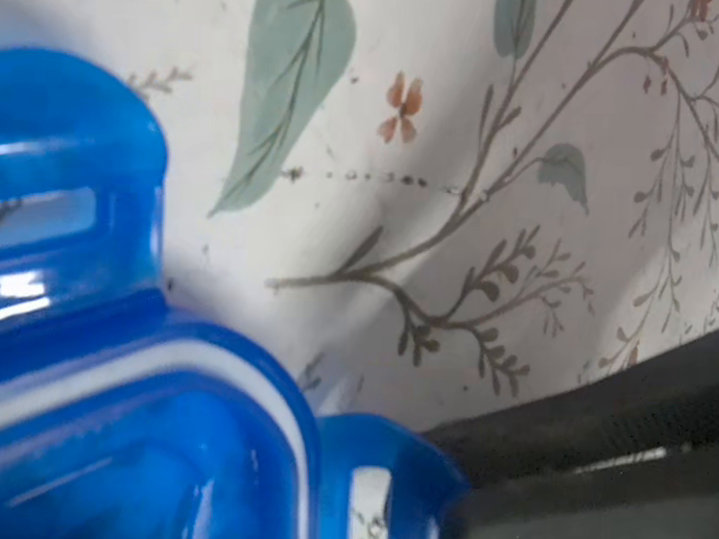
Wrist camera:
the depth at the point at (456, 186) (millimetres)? Approximately 131 millimetres.
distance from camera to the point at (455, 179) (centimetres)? It's roughly 13 centimetres from the lens.
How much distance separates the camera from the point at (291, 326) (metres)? About 0.10 metres.
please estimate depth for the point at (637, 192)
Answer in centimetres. Estimated at 19 centimetres.
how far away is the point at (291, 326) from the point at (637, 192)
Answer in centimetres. Approximately 12 centimetres.
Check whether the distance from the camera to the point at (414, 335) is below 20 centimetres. Yep.
